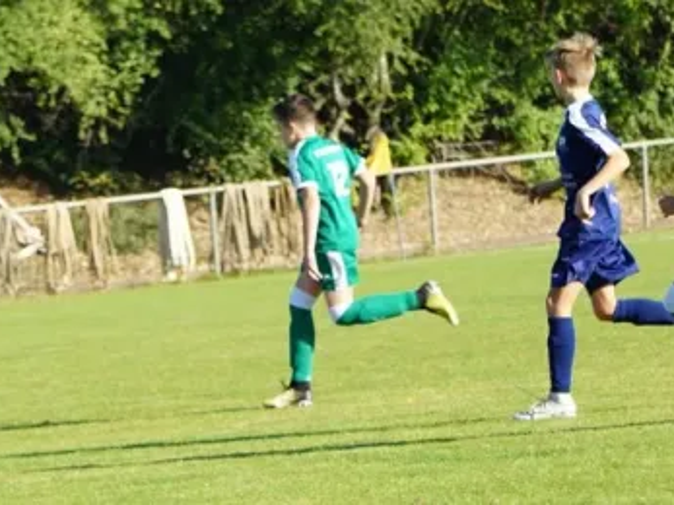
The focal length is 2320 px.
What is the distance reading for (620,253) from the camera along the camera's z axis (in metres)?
11.5

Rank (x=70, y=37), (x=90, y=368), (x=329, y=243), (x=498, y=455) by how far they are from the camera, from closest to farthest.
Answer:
(x=498, y=455) < (x=329, y=243) < (x=90, y=368) < (x=70, y=37)

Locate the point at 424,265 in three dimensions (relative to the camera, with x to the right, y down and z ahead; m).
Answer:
(1.14, 0.17, 30.49)

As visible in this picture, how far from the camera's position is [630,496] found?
27.7 feet

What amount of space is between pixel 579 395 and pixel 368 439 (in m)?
2.25

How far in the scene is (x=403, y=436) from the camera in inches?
432

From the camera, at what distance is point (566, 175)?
37.4ft

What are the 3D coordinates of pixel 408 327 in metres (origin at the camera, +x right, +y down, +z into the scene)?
(0.62, 0.65, 20.26)

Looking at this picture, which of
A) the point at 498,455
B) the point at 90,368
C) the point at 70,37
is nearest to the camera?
the point at 498,455

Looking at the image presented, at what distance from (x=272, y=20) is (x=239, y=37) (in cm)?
59

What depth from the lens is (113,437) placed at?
40.8 feet

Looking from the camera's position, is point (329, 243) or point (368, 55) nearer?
point (329, 243)

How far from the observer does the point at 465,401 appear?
12993 millimetres

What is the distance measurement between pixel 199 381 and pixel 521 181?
22005 millimetres

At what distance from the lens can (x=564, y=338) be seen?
11445mm

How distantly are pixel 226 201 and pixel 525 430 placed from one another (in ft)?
72.5

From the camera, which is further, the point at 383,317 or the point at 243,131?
the point at 243,131

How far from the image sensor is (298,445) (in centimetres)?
1101

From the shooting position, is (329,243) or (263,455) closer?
(263,455)

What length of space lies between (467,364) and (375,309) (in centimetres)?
213

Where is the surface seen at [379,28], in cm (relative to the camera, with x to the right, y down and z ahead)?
(64, -336, 3490)

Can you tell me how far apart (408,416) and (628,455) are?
2872 millimetres

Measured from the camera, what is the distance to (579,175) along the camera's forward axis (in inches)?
446
